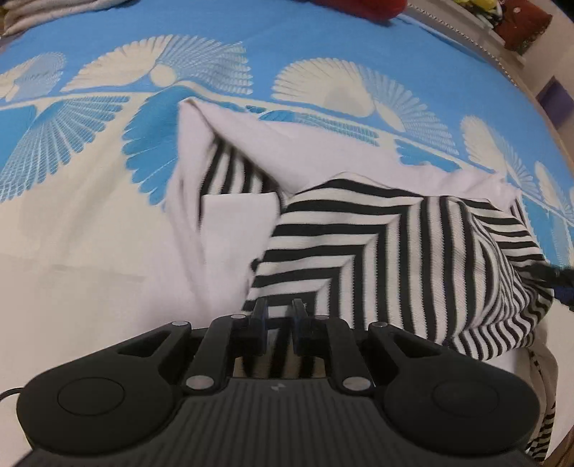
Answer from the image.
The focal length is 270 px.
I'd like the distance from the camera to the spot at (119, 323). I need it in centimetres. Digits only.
15.3
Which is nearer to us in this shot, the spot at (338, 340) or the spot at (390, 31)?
spot at (338, 340)
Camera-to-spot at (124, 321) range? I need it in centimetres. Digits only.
15.5
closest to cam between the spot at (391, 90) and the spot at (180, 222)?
spot at (180, 222)
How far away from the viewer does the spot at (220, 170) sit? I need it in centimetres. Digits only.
21.1
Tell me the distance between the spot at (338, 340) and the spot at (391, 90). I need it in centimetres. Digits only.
38.2
